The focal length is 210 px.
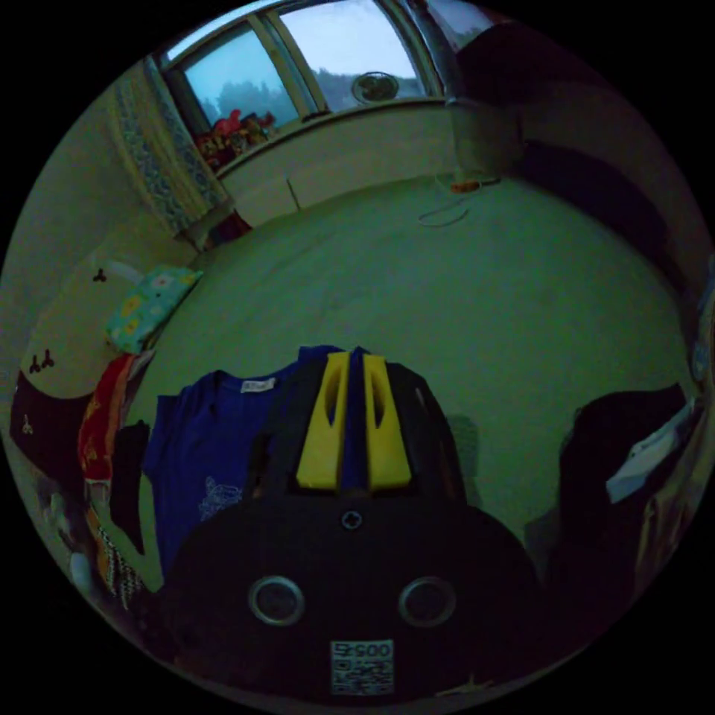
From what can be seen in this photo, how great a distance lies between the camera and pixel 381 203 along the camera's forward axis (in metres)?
1.215

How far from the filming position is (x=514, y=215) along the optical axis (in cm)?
72.1

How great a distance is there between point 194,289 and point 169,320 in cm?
38.2

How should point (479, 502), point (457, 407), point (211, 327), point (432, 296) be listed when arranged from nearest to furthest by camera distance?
point (479, 502) → point (457, 407) → point (432, 296) → point (211, 327)

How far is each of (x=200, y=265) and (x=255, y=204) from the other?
100.7cm

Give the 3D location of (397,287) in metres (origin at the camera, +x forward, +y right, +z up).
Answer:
(0.633, 0.126, 0.240)

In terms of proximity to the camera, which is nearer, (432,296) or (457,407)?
(457,407)

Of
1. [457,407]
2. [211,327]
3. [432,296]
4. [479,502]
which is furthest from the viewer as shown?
[211,327]

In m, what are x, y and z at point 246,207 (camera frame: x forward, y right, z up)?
(1.927, -1.337, 1.882)

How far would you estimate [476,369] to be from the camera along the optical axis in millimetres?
408

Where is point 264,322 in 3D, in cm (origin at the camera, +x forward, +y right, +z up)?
(75.6, -36.0, 15.8)

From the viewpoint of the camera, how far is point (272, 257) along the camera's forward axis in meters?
1.177

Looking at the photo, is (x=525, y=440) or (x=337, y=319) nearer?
(x=525, y=440)

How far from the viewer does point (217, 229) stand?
2120 mm

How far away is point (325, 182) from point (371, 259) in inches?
71.44

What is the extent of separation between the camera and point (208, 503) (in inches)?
15.32

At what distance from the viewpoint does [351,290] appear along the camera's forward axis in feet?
2.270

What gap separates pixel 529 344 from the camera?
0.391 m

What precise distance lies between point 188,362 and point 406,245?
1.121m

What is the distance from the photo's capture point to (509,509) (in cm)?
24.7

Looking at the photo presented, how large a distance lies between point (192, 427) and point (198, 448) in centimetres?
8.9

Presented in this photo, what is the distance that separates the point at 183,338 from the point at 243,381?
0.849 m

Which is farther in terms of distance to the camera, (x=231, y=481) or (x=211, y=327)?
(x=211, y=327)
